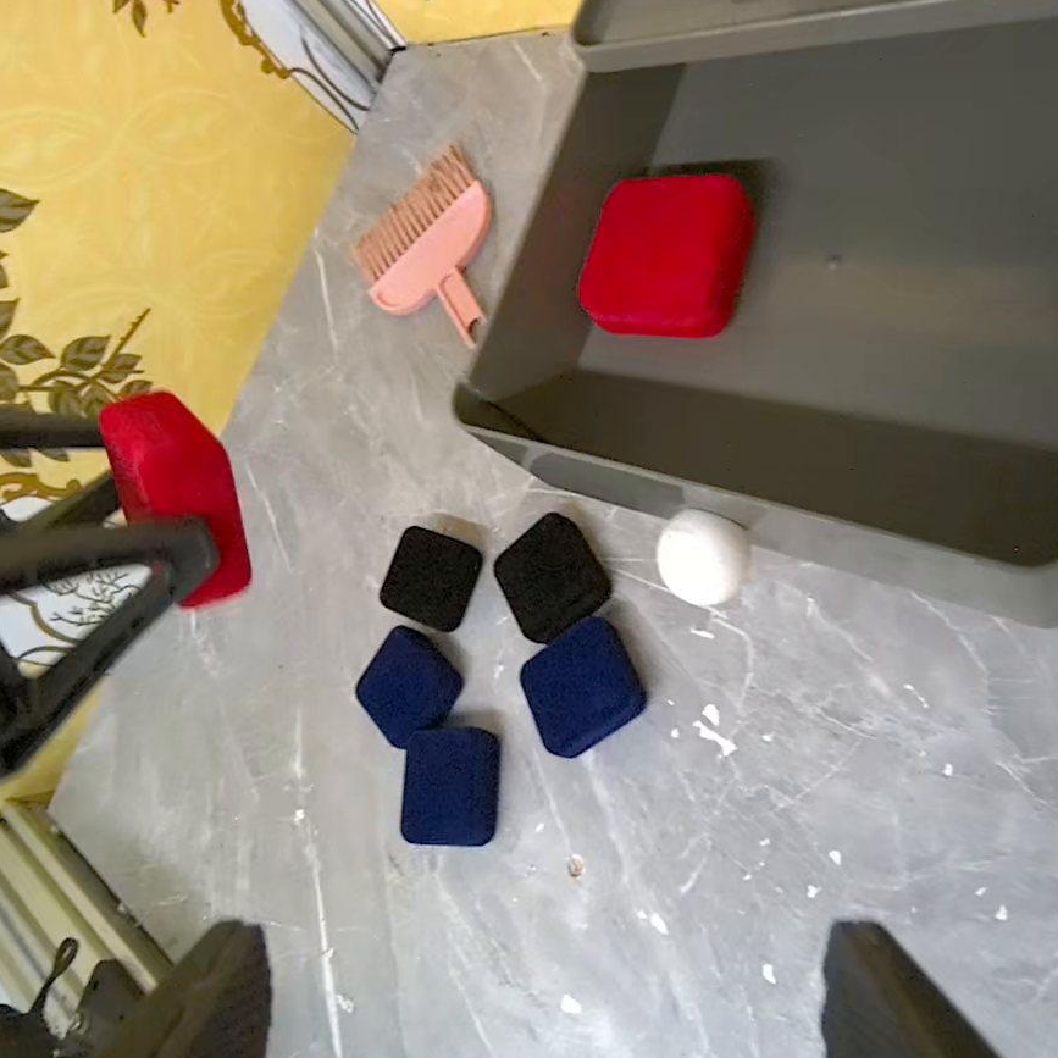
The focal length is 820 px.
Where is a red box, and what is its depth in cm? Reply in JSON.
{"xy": [671, 233], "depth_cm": 30.8}
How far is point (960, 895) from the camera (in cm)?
33.5
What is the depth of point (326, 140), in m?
0.839
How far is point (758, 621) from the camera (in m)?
0.418
